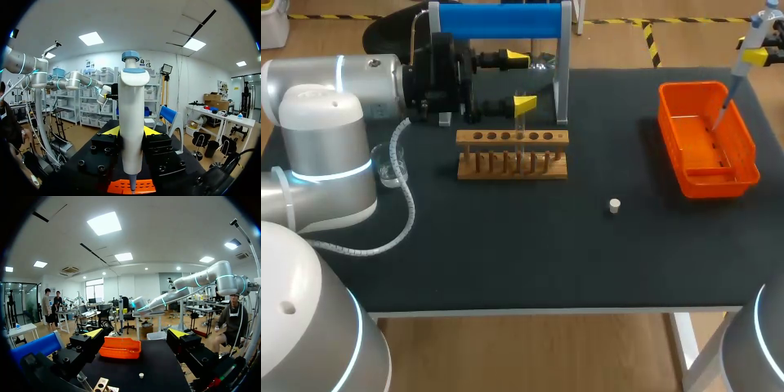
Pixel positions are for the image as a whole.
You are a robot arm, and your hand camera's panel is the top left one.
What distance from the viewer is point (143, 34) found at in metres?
1.838

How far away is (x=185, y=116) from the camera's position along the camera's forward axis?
2.642 meters

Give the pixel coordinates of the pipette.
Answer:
(133, 122)

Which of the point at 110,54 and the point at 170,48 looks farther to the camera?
the point at 110,54

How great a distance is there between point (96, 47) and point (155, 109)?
2.869 m

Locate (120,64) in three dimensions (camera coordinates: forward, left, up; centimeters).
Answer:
(274.5, 38.0, 105.7)

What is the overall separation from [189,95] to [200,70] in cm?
124.8

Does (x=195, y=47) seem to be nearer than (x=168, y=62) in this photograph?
Yes

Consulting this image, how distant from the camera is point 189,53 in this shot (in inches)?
92.48

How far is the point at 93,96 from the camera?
2343mm

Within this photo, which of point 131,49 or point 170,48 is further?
point 131,49

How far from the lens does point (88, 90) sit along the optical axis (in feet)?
7.638

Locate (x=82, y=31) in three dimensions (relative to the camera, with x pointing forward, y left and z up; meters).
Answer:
(1.457, 1.276, 1.623)

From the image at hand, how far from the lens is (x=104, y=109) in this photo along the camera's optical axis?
2290 millimetres

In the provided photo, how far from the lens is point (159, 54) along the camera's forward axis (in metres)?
2.666

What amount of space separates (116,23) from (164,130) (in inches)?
83.90

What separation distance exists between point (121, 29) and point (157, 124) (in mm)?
2121

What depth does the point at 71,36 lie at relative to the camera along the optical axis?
1515 mm
